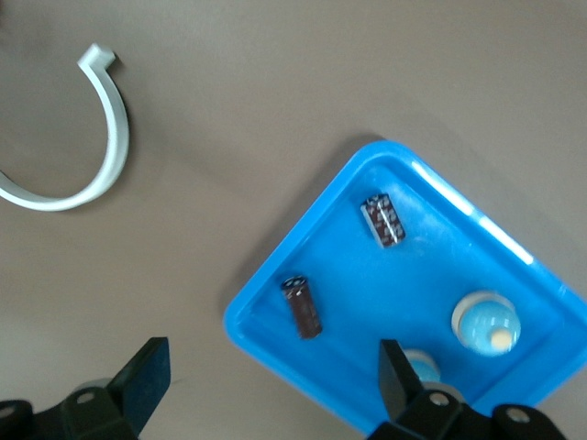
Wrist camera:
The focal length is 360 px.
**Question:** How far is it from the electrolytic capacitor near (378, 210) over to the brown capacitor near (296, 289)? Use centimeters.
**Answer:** around 11.2 centimeters

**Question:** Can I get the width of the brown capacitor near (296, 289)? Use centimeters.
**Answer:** around 2.3 centimeters

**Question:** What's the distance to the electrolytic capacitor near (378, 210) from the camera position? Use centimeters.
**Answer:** around 33.3 centimeters

